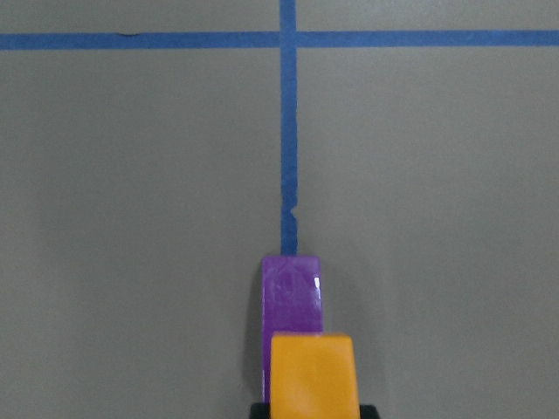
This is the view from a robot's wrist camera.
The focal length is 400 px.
Not the pixel distance, the real one: how far is the spot at pixel column 63, row 209 from the orange trapezoid seen at column 314, row 371? Use inches. Return JSON. -> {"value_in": 6.8}
Please compute the straight-line distance between the spot at pixel column 206, row 26 and the spot at pixel column 181, row 78. Use inches. Return JSON. -> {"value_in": 1.4}
distance camera the spot at pixel column 48, row 354
Use inches. Return JSON. -> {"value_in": 9.1}
What's nearer the camera in this picture, the spot at pixel column 463, row 378 or the orange trapezoid seen at column 314, row 371? Return JSON. -> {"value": "orange trapezoid seen at column 314, row 371"}
For my depth test, please say which of the spot at pixel column 206, row 26 and the spot at pixel column 336, row 377 is the farther object. Return JSON. -> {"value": "spot at pixel column 206, row 26"}
